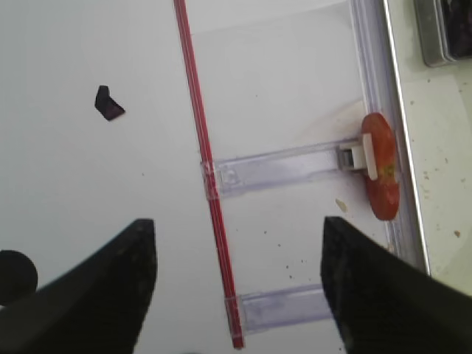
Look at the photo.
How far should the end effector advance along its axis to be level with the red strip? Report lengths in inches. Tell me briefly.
About 11.0 in, forward only.
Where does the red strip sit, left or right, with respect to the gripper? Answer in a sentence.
I'd say left.
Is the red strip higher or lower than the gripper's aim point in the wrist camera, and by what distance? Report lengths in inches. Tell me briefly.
3.0 in up.
